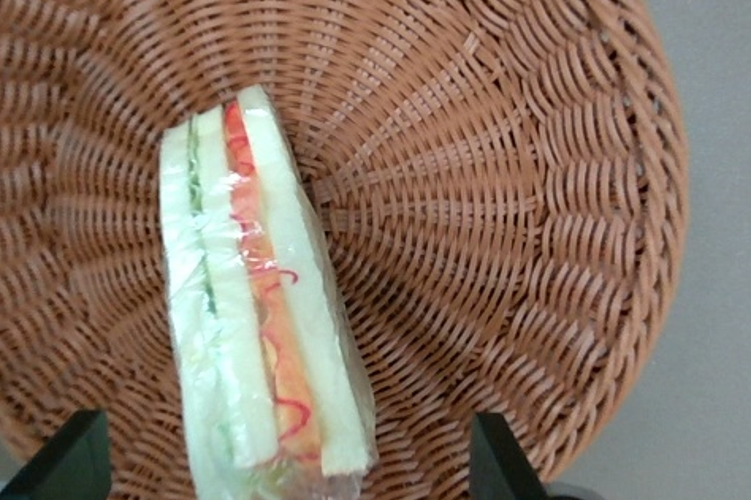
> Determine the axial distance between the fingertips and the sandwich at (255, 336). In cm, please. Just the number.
2.3
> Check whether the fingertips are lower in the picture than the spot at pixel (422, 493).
no
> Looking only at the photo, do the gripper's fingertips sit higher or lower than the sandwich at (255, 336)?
lower
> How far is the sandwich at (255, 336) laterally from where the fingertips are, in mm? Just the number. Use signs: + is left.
+13
